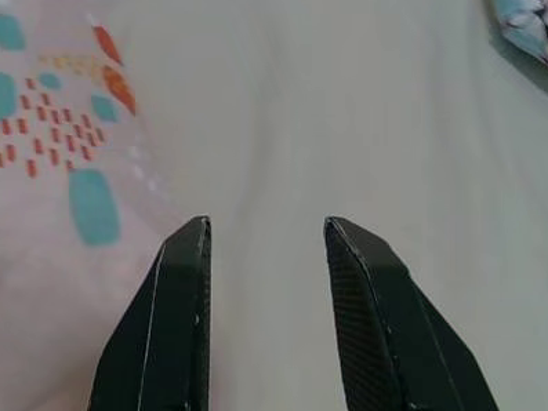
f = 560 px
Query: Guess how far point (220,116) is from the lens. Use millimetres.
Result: ~445 millimetres
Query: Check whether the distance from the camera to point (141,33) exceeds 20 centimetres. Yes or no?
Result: yes
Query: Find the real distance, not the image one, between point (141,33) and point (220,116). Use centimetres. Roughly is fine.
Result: ~11 centimetres
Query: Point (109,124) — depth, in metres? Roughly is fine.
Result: ~0.29 metres
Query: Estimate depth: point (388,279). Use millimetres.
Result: ~89 millimetres
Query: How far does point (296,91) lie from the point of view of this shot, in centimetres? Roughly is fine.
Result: ~47 centimetres
